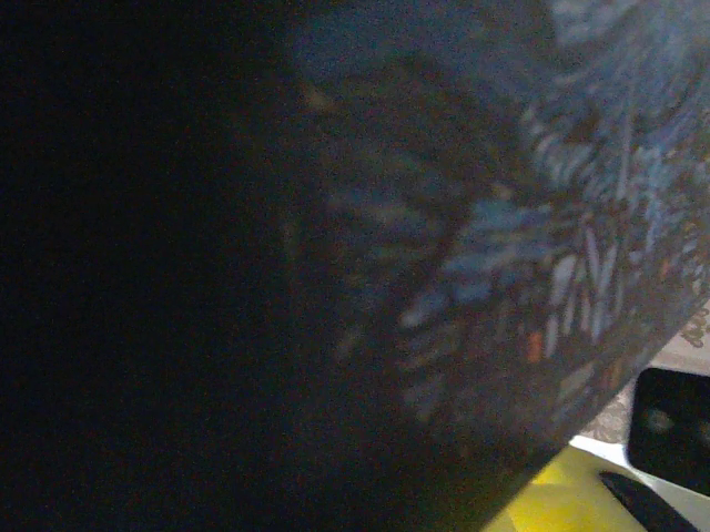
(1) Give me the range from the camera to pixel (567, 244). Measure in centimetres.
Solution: Maybe 6.0 centimetres.
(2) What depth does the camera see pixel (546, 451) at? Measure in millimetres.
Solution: Approximately 66 millimetres.
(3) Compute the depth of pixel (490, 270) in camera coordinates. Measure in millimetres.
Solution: Roughly 53 millimetres from the viewpoint.
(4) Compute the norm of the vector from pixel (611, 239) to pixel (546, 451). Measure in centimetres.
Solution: About 3.4 centimetres apart.
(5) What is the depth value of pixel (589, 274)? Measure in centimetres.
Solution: Somewhere near 6.5 centimetres.
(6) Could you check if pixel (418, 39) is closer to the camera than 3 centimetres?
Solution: no
